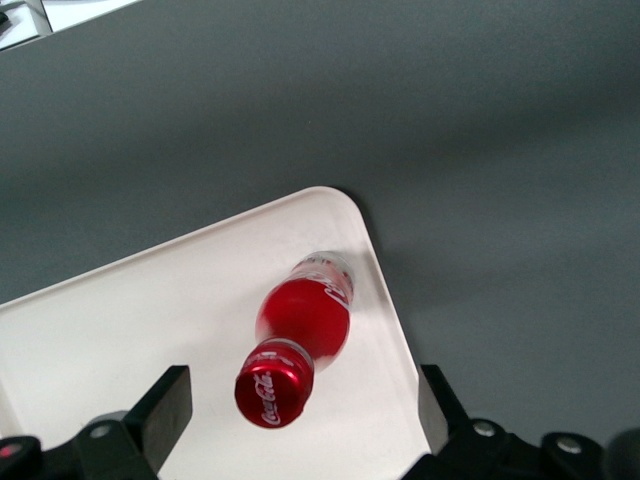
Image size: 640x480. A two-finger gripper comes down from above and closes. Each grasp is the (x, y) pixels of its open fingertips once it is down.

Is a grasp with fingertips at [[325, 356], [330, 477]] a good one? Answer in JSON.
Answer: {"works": false, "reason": "finger_hits_object"}

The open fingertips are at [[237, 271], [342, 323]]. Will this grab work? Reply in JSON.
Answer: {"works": false, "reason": "slips"}

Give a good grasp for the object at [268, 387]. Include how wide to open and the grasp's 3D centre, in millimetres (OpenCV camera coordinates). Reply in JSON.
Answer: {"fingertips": [[230, 339], [336, 382]], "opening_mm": 51, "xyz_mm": [-18, 54, 173]}

